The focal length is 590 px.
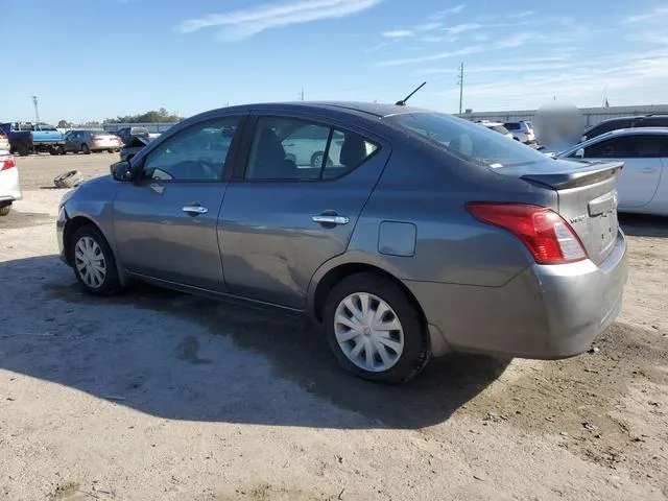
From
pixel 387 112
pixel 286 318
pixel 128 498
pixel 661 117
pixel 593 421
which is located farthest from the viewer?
pixel 661 117

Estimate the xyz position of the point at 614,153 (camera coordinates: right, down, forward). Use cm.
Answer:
(447, -154, 945)

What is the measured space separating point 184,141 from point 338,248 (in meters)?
1.89

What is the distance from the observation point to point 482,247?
309cm

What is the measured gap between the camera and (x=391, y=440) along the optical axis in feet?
10.1

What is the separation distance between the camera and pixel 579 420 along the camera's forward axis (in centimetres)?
329

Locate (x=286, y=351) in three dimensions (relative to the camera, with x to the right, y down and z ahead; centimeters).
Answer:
(-34, 72, 424)

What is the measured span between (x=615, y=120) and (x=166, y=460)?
13839 millimetres

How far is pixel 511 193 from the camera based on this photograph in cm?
310

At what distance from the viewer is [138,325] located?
4758 millimetres

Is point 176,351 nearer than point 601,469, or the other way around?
point 601,469

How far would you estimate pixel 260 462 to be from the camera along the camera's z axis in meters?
2.91

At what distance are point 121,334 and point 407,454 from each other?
258 cm

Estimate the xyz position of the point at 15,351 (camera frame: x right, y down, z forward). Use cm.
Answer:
(-229, 72, 426)

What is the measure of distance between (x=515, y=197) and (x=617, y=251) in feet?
3.36

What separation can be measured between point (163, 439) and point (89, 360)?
50.5 inches

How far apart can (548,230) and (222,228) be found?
2.25m

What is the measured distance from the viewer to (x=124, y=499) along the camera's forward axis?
263 cm

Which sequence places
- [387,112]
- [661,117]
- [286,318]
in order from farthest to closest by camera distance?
1. [661,117]
2. [286,318]
3. [387,112]

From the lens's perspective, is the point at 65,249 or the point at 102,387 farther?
the point at 65,249

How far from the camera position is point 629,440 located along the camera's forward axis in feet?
10.1

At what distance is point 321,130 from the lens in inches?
154

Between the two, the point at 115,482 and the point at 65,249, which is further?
the point at 65,249
